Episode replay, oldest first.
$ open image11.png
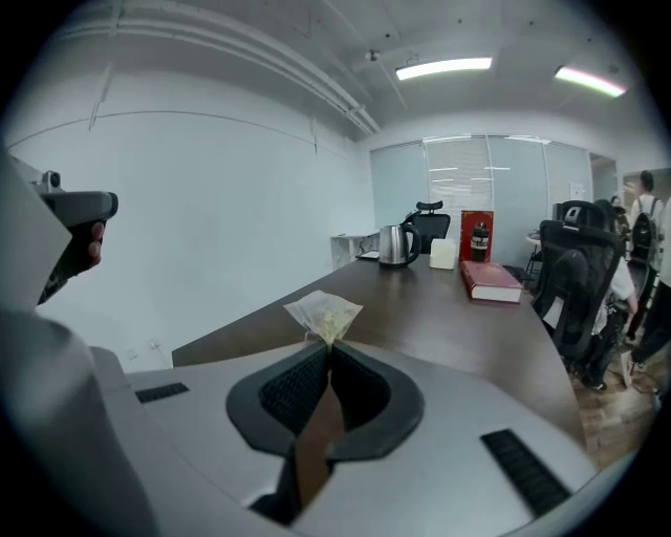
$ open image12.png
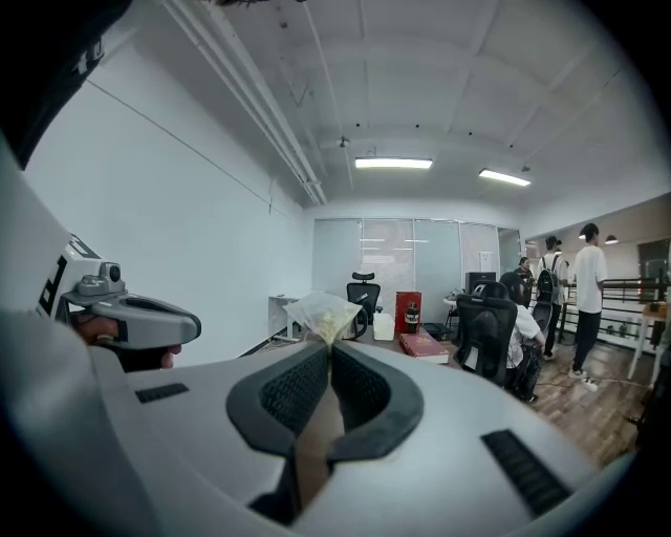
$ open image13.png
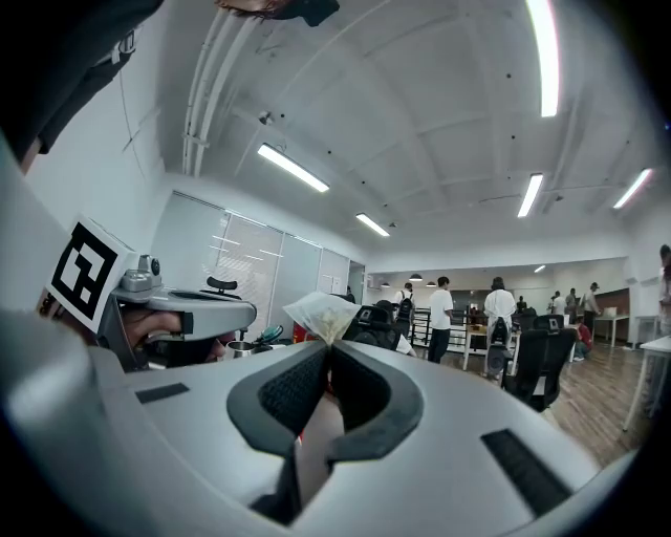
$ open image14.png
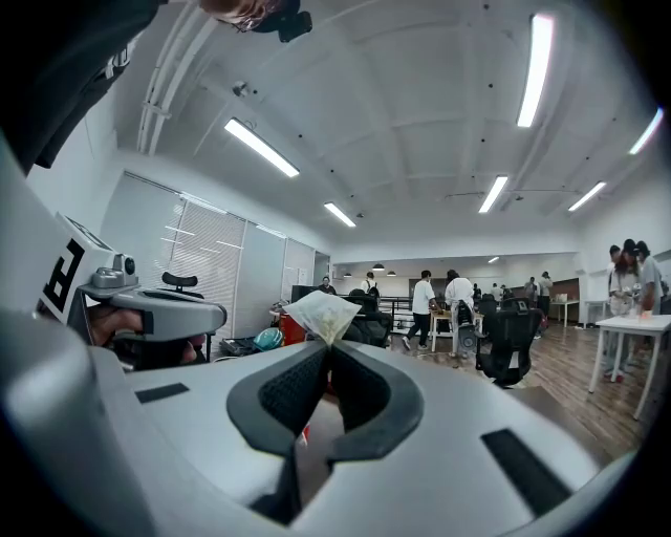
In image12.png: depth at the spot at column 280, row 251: 2.73 m
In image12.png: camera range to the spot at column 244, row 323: 1.88 m
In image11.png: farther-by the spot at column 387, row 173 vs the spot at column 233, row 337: 2.46 m
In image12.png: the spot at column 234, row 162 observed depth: 1.56 m
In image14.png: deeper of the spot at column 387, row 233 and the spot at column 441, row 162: the spot at column 387, row 233
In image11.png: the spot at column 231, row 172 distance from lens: 1.30 m
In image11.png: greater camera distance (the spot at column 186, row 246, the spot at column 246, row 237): the spot at column 246, row 237
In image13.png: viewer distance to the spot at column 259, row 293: 2.84 m
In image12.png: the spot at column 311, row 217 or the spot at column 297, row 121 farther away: the spot at column 311, row 217
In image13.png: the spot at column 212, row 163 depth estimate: 2.22 m
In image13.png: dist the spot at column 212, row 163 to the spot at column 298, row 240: 2.37 m
